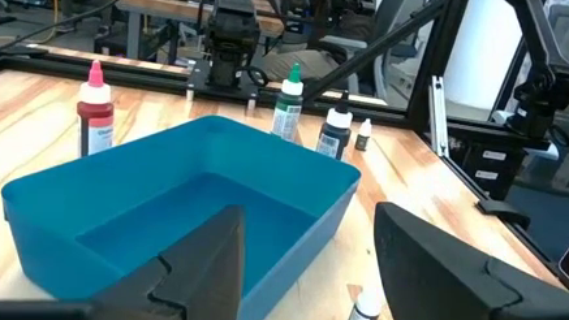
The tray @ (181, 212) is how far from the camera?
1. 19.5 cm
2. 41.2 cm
2

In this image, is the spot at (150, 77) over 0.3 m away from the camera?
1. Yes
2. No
1

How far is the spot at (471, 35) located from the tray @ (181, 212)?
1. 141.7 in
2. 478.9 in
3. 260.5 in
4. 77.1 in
1

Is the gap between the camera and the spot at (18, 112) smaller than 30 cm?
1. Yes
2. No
2

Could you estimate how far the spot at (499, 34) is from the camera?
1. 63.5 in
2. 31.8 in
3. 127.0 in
3

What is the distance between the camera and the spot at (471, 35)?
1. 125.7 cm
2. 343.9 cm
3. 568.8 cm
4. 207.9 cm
2

